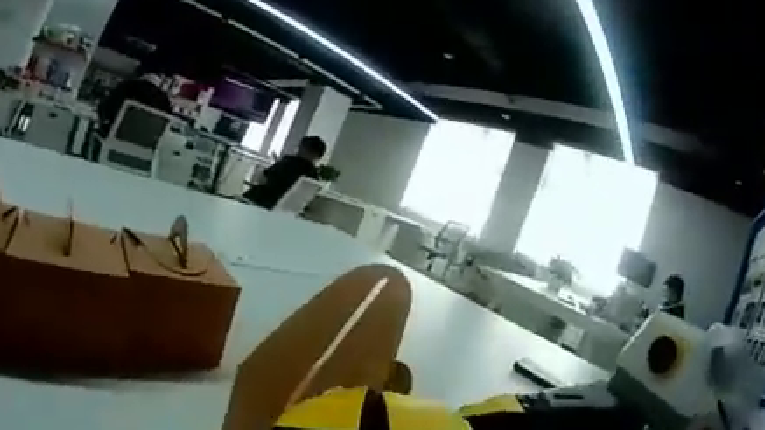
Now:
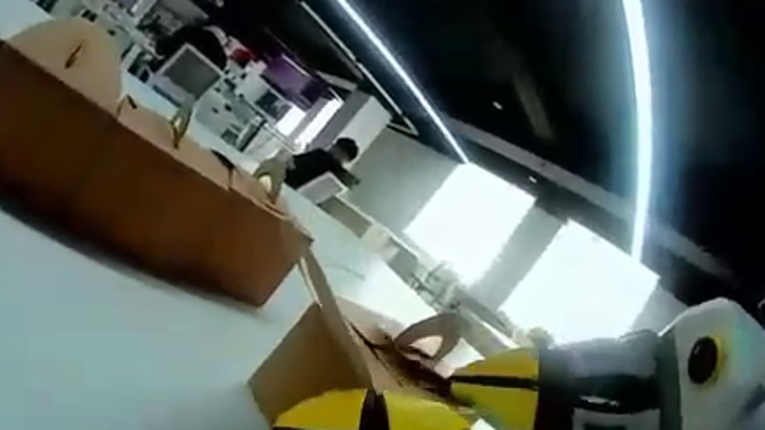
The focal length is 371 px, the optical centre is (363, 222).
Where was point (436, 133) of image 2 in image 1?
[400, 101]
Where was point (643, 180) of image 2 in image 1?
[613, 88]
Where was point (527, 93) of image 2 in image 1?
[474, 36]
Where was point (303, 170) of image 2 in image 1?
[276, 183]
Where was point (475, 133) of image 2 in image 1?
[436, 90]
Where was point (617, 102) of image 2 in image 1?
[562, 17]
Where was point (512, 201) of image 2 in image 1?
[493, 144]
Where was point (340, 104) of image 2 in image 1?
[298, 103]
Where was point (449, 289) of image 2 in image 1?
[459, 248]
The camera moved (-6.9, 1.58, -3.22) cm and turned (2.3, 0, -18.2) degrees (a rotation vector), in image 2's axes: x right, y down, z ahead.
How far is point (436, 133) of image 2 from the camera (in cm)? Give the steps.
In image 1: (400, 101)
Lens distortion: small
Without the rotation = (400, 101) rotated by (-2.3, 0, 18.2) degrees = (433, 134)
Disparity in x = 433 - 436 = -3 px, too small to triangulate
Depth ≈ 527.9 cm
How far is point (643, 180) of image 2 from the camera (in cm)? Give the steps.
In image 1: (613, 88)
Lens distortion: too large to triangulate
Depth ≈ 237.8 cm
